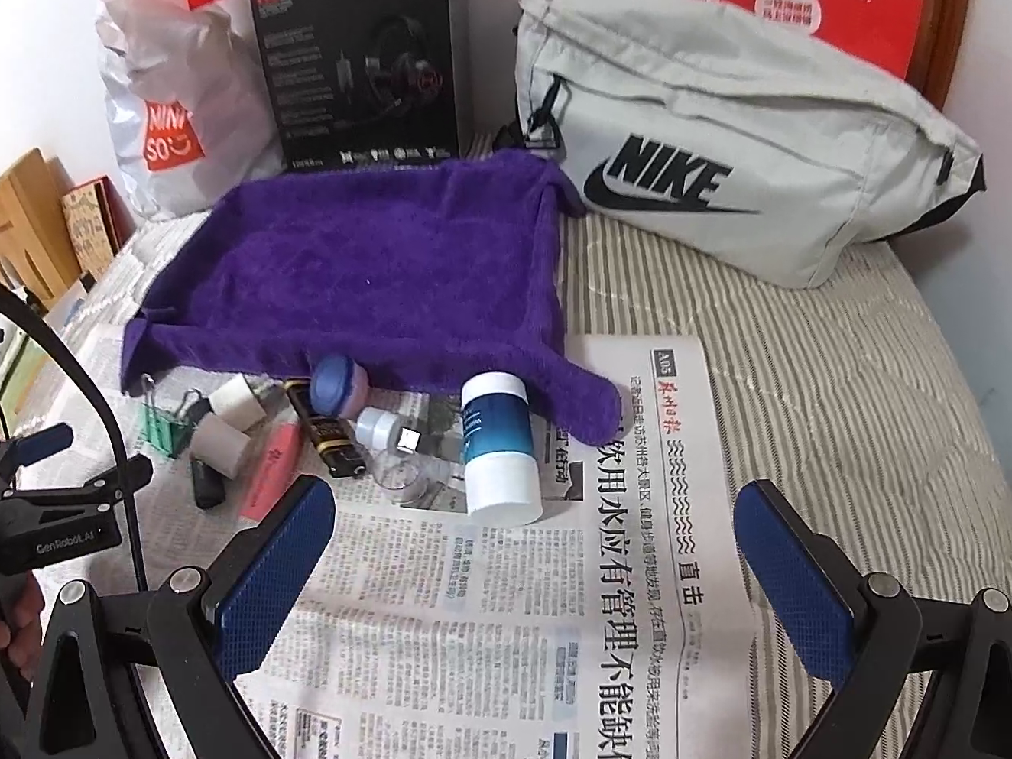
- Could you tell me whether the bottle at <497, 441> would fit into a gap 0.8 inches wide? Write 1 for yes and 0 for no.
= 0
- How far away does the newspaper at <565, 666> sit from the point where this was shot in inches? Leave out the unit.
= 6.8
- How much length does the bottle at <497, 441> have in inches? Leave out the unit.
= 3.2
